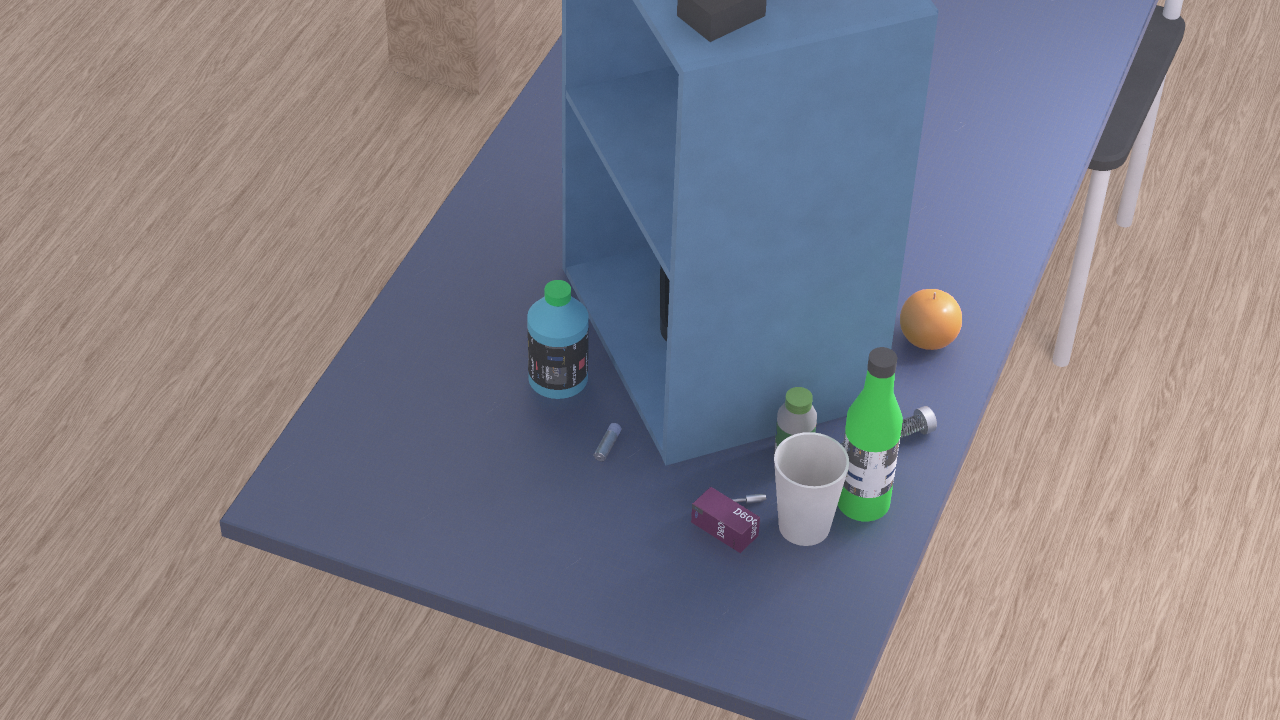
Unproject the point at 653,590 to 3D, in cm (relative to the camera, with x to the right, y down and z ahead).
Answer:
(1.5, 24.9, 257.6)

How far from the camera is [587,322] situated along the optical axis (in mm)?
2719

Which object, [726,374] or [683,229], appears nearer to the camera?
[683,229]

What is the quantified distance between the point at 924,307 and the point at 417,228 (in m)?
1.564

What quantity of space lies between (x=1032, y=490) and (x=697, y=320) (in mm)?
1375

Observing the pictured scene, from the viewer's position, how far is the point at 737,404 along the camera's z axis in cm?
267.4

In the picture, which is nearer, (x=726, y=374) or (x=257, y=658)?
(x=726, y=374)

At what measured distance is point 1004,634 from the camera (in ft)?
11.741

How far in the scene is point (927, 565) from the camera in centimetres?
366.9

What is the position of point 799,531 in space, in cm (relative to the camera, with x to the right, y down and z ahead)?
(17.4, 18.7, 260.4)

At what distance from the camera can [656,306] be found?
2.864m

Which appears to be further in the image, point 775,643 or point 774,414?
point 774,414

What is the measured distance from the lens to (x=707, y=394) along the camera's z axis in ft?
8.670

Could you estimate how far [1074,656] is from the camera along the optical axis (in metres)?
3.553

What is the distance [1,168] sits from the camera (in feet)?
13.975

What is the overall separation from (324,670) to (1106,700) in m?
1.149

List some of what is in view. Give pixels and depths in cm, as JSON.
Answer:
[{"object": "battery", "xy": [607, 442], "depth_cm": 270.6}, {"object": "cup", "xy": [808, 485], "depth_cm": 263.9}]

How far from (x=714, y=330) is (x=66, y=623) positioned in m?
1.420
